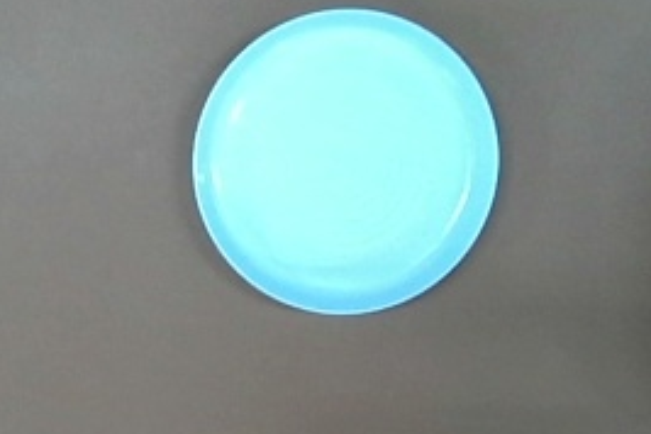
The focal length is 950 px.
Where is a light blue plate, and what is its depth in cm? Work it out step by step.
Position in the image: (347, 159)
Edges: (193, 162), (498, 162)
Apparent span = 498 - 193 = 305 px
Actual span ≈ 18.7 cm
Depth = focal length × actual span / apparent span = 950 × 18.7 / 305 = 58.2 cm
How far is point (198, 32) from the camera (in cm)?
59.4
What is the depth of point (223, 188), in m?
0.599
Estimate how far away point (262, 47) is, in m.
0.578
